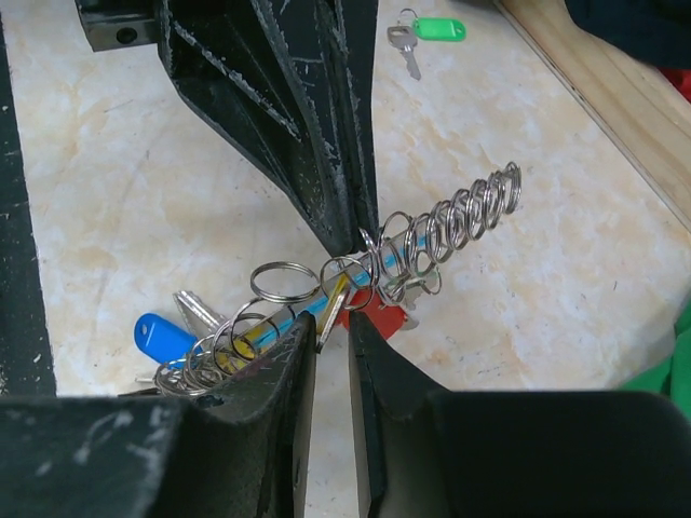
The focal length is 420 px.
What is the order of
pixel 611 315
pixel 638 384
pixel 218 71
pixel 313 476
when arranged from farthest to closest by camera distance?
pixel 611 315
pixel 638 384
pixel 313 476
pixel 218 71

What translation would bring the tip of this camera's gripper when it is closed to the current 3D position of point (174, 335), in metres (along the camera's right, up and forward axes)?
(-0.089, -0.019, 0.079)

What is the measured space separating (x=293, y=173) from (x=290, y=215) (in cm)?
14.9

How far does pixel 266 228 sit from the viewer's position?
0.27 metres

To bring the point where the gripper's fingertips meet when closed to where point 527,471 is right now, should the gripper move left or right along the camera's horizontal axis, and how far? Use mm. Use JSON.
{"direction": "right", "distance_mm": 17}

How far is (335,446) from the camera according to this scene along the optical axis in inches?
9.24

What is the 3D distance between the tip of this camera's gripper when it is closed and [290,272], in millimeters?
118

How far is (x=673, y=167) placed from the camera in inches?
12.78

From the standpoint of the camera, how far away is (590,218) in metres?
0.32

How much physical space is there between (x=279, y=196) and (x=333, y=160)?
17.1 cm

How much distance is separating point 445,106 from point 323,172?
0.25 meters

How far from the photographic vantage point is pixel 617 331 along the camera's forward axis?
29.3 centimetres

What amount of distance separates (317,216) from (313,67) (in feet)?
0.14

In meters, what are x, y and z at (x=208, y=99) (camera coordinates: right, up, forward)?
(-0.044, 0.052, 0.135)

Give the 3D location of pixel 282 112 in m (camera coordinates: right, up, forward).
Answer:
(-0.017, 0.041, 0.116)

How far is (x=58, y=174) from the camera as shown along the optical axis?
254 millimetres

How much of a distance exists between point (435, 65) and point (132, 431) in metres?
0.37

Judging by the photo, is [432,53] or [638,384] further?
[432,53]

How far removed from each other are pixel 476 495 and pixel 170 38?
134mm

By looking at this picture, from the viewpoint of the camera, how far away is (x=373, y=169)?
0.12m

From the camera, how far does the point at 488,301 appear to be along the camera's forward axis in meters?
0.28

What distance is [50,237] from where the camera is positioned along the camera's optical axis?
24.1 cm

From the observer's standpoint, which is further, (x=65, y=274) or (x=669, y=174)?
(x=669, y=174)

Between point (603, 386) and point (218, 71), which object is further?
point (603, 386)

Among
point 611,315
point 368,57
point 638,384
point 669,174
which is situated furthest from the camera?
point 669,174

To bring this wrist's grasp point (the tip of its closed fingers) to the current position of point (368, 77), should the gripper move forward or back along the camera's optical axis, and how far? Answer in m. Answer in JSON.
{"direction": "back", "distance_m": 0.039}

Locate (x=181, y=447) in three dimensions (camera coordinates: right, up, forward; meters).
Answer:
(-0.012, -0.014, 0.032)
